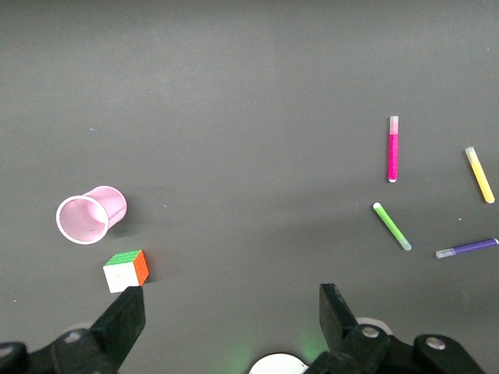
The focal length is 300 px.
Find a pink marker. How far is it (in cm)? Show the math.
Location: (394, 120)
Opposite edges: (393, 116), (393, 181)
Apparent size = 181 - 116 = 65 px
Actual size ≈ 13.0 cm
Distance = focal length × actual size / apparent size = 300 × 13.0 / 65 = 60.0 cm
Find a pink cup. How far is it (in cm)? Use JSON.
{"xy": [86, 216], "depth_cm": 58.5}
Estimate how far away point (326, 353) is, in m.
0.086
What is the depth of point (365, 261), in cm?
66.3
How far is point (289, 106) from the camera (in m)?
0.583
